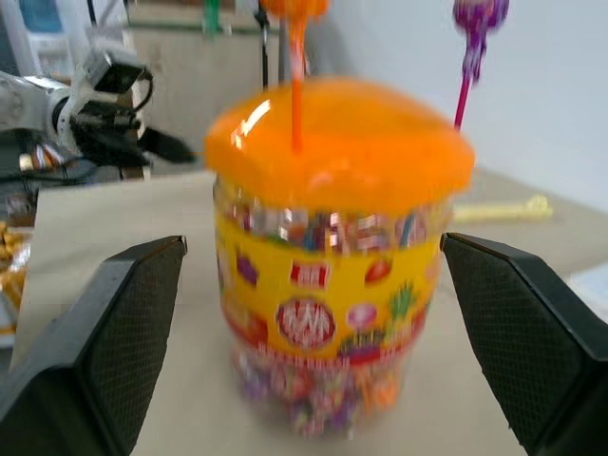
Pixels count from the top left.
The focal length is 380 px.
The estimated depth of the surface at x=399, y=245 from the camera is 6.6 inches.
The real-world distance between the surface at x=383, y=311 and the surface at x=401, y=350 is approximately 1.6 inches.
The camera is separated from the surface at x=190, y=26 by 38.0 inches.
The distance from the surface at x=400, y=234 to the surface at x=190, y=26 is 39.9 inches.
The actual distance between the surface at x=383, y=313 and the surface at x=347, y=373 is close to 1.7 inches.
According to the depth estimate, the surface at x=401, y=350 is 8.1 inches from the camera.
